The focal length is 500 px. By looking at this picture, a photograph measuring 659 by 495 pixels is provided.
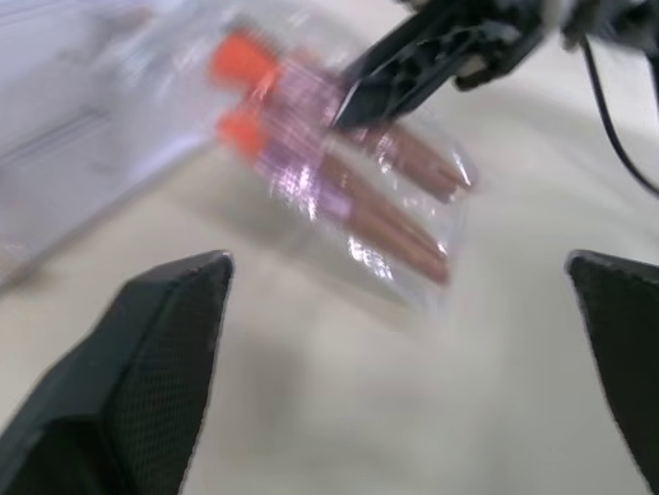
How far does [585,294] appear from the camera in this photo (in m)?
0.09

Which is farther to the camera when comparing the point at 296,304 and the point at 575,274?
the point at 296,304

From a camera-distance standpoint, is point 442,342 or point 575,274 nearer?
point 575,274

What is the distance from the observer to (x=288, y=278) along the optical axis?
0.844ft

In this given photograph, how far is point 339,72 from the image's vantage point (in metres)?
0.19

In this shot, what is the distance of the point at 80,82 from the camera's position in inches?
8.70

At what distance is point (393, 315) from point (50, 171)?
0.17m

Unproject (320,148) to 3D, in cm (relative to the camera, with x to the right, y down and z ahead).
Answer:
(-0.3, -3.6, 18.4)

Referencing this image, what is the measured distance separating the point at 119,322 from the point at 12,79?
0.571 ft

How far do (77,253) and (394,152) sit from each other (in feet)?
0.55

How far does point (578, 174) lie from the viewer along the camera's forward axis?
354 millimetres

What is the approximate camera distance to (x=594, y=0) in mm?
217

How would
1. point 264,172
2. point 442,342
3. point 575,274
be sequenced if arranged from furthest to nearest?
1. point 442,342
2. point 264,172
3. point 575,274

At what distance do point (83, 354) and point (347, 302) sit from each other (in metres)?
0.19

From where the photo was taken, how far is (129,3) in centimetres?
27.6

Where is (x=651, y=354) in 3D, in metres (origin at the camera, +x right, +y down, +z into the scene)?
(0.047, 0.016, 0.072)

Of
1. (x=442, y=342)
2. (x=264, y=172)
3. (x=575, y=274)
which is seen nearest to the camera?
(x=575, y=274)

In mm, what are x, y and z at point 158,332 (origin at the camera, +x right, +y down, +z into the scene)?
(-22, 11, 68)

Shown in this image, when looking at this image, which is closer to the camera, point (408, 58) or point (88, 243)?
point (408, 58)

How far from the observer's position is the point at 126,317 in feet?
0.23

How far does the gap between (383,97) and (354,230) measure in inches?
2.04

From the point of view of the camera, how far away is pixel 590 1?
216mm

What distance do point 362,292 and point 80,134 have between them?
150mm
